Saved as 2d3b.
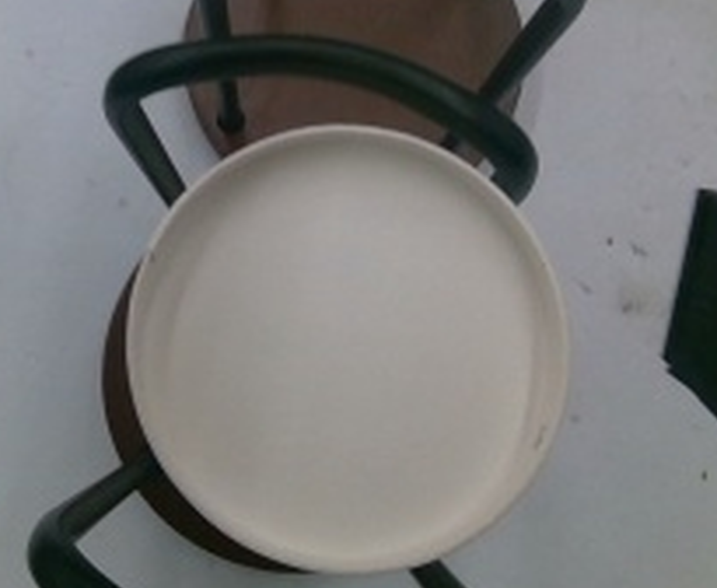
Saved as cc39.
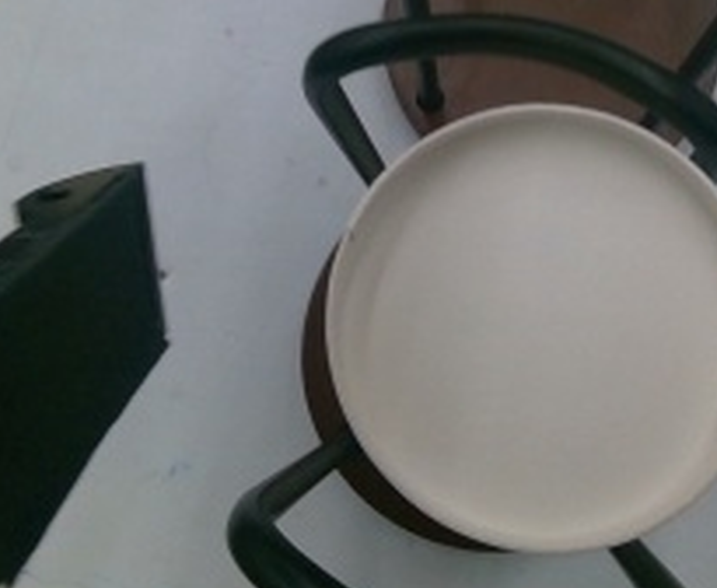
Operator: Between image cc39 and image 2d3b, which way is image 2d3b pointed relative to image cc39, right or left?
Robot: Right.
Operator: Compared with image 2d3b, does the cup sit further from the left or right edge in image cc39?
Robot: Left.
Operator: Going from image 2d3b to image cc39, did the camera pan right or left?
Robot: Left.
